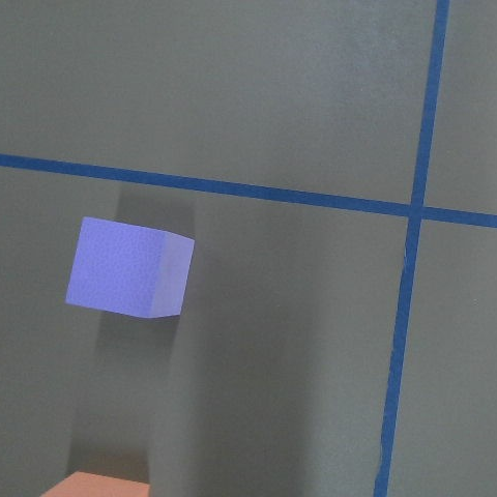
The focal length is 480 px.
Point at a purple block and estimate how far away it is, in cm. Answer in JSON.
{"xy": [130, 268], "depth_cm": 32.5}
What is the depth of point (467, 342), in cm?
37.0
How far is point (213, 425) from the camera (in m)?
0.37
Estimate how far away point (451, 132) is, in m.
0.38
